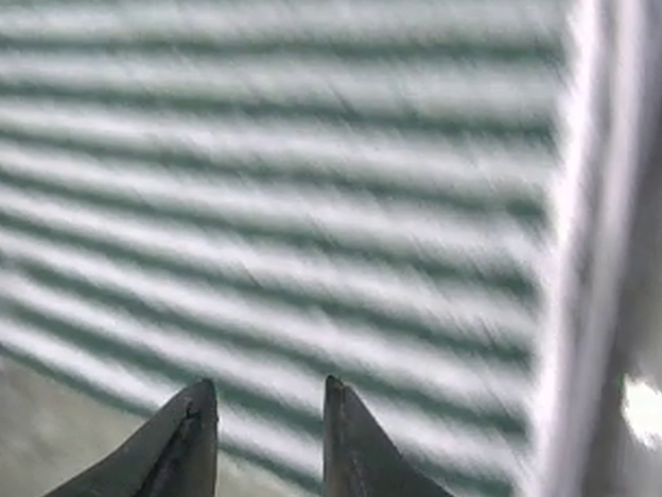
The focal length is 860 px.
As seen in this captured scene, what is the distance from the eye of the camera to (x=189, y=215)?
0.258 meters

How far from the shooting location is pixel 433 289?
20.0cm

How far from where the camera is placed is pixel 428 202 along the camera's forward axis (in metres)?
0.200

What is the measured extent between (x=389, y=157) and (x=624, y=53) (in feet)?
0.192

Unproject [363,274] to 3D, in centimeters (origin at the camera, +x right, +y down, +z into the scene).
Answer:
(0.8, 0.7, 21.3)

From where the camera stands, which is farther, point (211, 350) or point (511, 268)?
point (211, 350)

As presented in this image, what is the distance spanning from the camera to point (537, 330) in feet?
0.598

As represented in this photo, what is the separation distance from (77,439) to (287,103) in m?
0.181

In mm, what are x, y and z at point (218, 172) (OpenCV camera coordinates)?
(-33, -22, 248)

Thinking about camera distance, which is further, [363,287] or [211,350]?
[211,350]

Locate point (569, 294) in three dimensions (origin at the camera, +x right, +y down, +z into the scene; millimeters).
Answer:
(49, 10, 178)

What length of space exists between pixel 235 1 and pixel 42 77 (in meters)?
0.103

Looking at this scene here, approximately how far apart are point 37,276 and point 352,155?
161mm

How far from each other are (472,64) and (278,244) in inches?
2.87

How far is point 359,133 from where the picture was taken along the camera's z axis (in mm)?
212

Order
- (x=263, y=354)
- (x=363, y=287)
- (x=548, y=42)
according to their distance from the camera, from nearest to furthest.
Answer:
(x=548, y=42) → (x=363, y=287) → (x=263, y=354)

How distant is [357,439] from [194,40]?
0.555 ft

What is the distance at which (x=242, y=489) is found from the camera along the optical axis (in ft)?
0.894

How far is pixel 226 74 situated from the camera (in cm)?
24.2

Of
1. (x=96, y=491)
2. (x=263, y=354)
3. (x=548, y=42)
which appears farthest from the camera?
(x=263, y=354)

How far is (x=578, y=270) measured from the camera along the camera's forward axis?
178mm

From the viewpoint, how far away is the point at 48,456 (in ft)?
1.145

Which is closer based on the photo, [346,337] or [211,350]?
[346,337]
